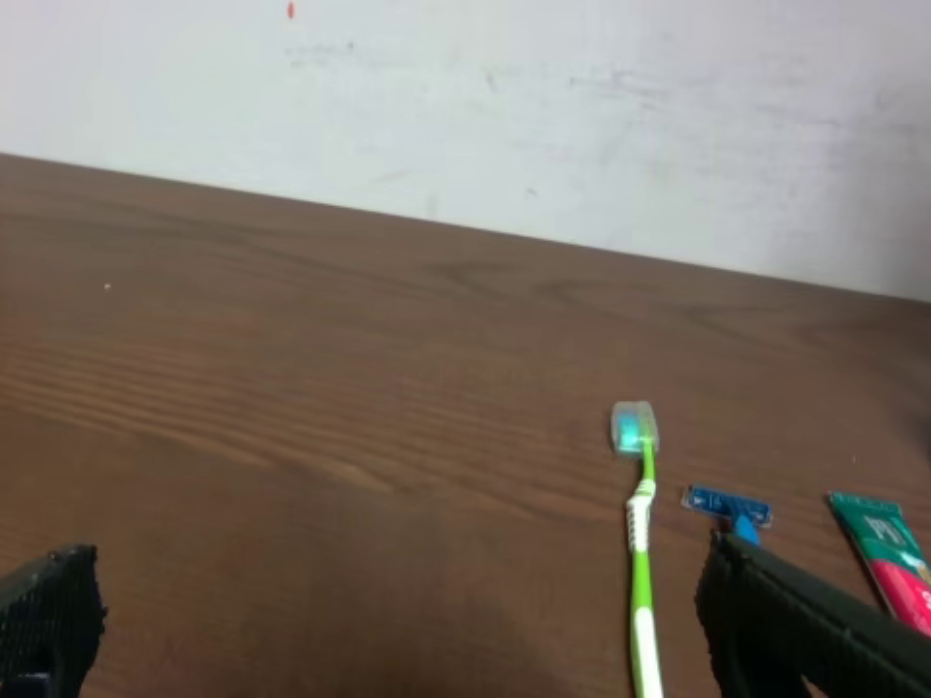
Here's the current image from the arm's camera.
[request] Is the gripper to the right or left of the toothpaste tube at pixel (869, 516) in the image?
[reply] left
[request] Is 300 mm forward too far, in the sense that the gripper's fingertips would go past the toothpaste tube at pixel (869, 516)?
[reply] yep
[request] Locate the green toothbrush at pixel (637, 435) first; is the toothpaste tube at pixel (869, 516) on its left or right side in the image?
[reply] right
